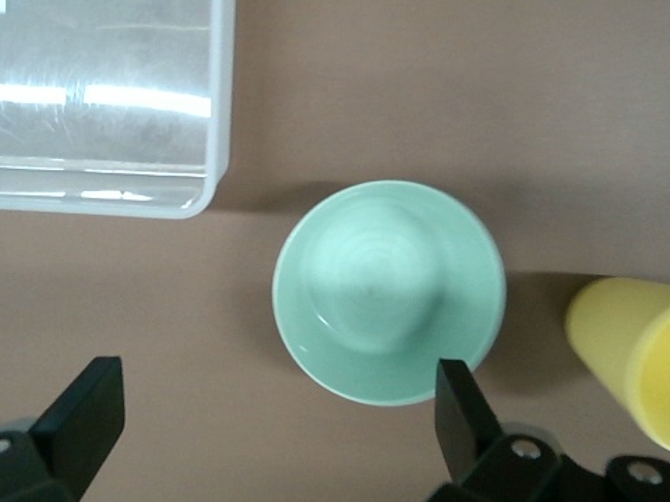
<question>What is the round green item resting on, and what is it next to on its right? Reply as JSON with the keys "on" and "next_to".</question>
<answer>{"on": "brown surface", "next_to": "yellow cup"}</answer>
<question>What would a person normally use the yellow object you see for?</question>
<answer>Holding drinks</answer>
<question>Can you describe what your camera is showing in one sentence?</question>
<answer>A mint-green bowl sits on a brown surface between a clear plastic container and a yellow cup, with black gripper fingers at the bottom of the view.</answer>
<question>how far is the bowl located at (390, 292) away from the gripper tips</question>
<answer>approximately 0.172 meters</answer>
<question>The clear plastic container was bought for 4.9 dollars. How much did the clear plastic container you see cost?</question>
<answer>4.9 dollars</answer>
